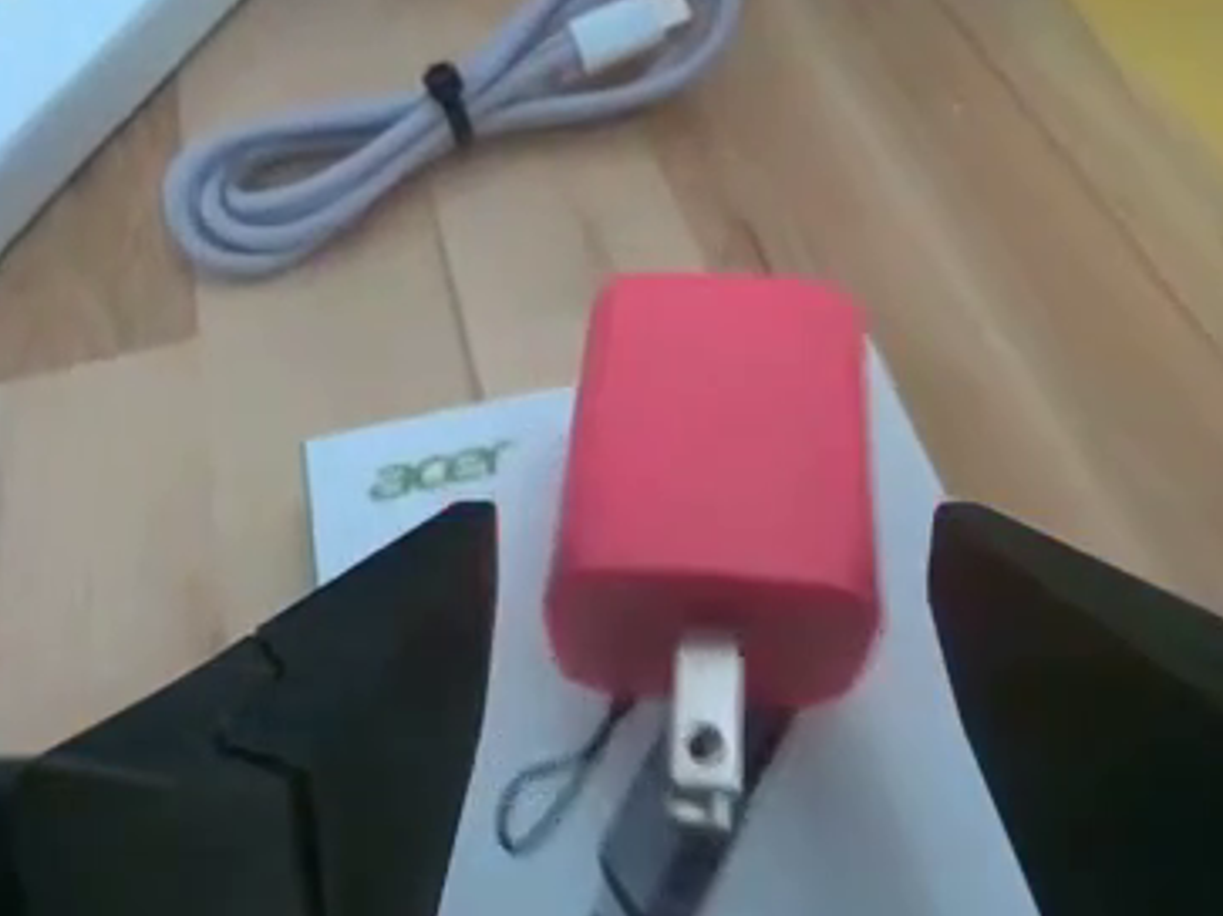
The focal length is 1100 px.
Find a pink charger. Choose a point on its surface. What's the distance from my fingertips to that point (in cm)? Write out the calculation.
Where the fingertips would meet: pixel (718, 538), depth ~ 10.9 cm
Pink charger: pixel (712, 604), depth ~ 10.7 cm
Ahead = object depth - fingertip depth = 10.7 - 10.9 = -0.2 cm
Right of the fingertips ~ -0.1 cm
Down from the fingertips ~ 0.6 cm
Distance = sqrt(ahead**2 + right**2 + down**2) = sqrt((-0.2)**2 + (-0.1)**2 + 0.6**2) = 0.6 cm
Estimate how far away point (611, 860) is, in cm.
11.9
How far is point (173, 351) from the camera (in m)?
0.183
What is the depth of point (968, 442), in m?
0.173
